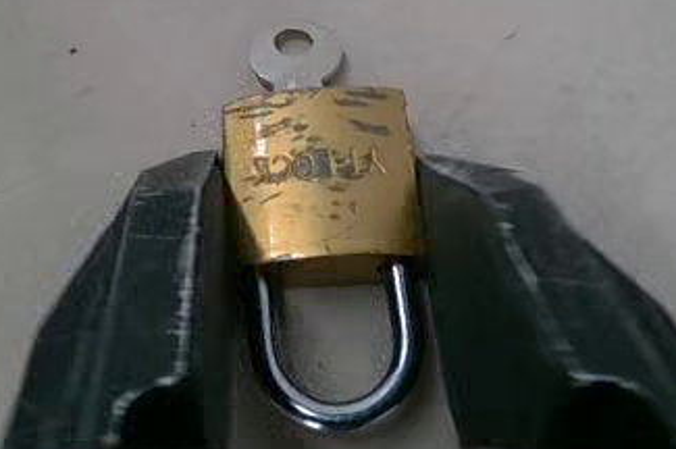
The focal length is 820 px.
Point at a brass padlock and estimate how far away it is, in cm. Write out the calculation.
Position in the image: (319, 159)
Opposite edges: (238, 240), (417, 211)
Size in the image = √((417 - 238)² + (240 - 211)²) = 181 px
True size ≈ 2.2 cm
Depth = focal length · true size / size in the image = 820 · 2.2 / 181 = 10.0 cm
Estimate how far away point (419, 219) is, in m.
0.100
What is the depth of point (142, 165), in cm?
10.8
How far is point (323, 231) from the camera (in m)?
0.095
